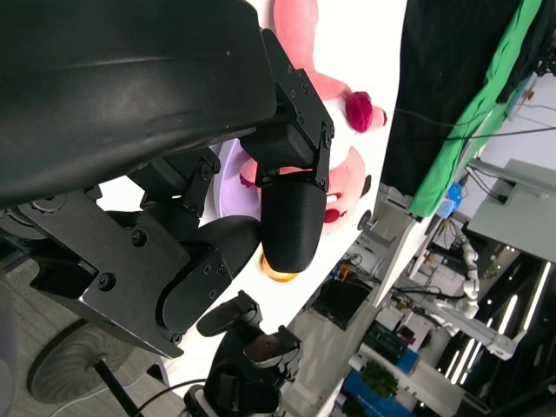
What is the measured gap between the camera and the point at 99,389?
4.596 feet

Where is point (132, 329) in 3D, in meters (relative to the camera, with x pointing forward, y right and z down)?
(0.082, -0.036, 0.029)

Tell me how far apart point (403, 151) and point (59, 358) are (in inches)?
52.03

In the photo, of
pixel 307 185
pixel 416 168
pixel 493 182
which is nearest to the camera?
pixel 307 185

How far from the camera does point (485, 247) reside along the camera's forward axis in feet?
7.959

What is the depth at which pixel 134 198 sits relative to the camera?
276 millimetres

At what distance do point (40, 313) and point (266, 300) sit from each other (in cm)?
87.0

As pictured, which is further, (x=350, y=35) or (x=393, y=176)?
(x=393, y=176)

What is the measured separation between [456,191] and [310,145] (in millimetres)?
1510

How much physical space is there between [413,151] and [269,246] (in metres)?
0.976

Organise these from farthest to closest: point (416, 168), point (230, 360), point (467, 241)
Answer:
point (467, 241)
point (416, 168)
point (230, 360)

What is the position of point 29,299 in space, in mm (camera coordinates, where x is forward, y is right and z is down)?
(1012, -753, 270)

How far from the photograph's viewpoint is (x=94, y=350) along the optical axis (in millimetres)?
1270

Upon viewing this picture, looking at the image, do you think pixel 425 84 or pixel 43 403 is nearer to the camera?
pixel 425 84

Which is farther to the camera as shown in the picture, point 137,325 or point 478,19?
point 478,19

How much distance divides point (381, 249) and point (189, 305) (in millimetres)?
1478

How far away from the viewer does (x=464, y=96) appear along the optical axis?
2.753ft

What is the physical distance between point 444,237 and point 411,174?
6.386 feet

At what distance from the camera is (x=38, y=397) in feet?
3.846

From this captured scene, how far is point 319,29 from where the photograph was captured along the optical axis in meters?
0.371

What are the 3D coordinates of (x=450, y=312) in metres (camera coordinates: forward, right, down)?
(2.357, 1.155, 0.716)

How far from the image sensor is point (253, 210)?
410 mm

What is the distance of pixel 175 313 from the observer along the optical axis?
0.091m
